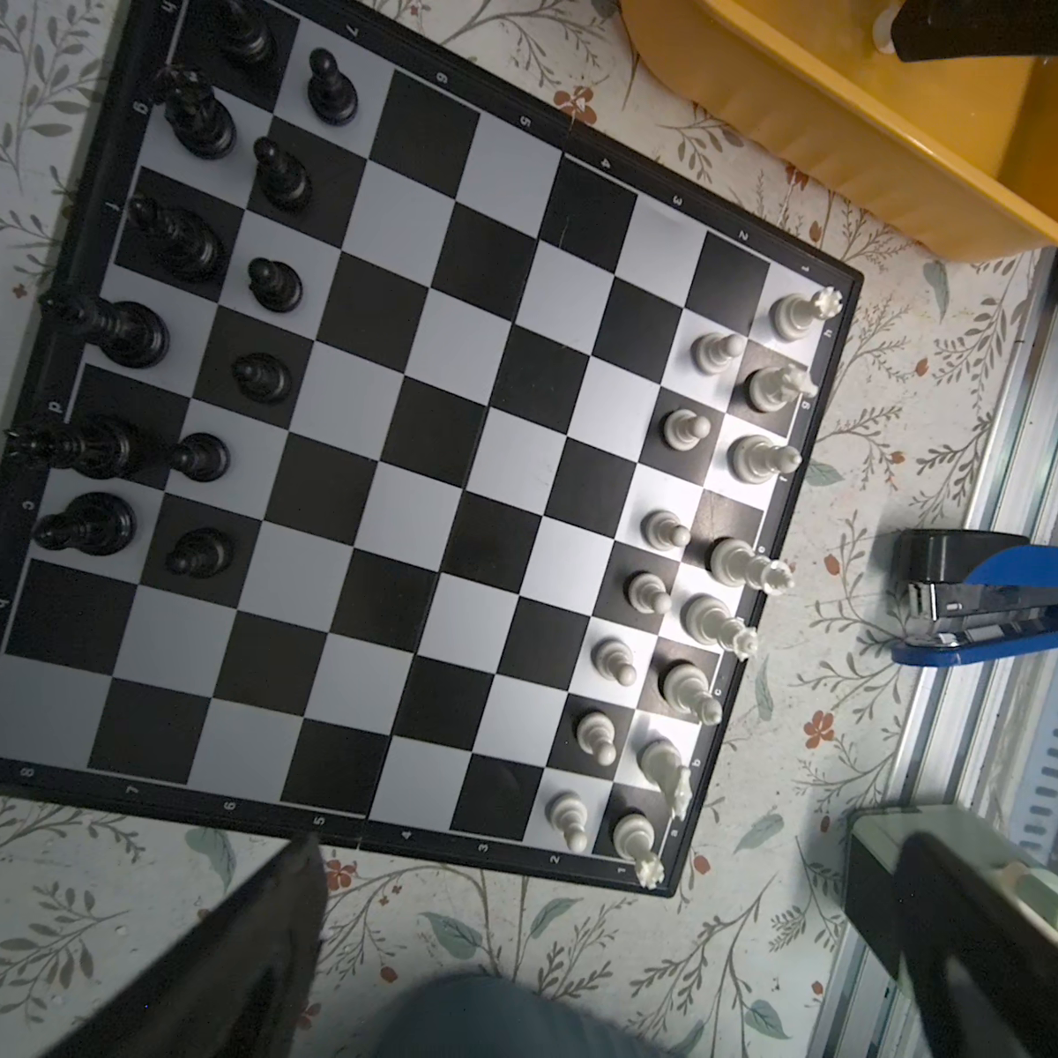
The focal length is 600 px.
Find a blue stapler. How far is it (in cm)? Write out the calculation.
Pixel: (1005, 597)
Edges: (1027, 538), (1027, 652)
Span in pixels = 652 − 538 = 114 px
Physical span ≈ 5.3 cm
Depth = focal length × physical span ÷ span in pixels = 600 × 5.3 ÷ 114 = 27.9 cm
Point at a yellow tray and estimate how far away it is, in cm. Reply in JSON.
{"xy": [999, 156], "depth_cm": 29.7}
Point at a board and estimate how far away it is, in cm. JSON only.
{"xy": [358, 689], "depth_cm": 22.9}
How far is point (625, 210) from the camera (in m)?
0.238
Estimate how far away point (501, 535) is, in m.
0.237
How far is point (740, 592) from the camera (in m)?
0.269
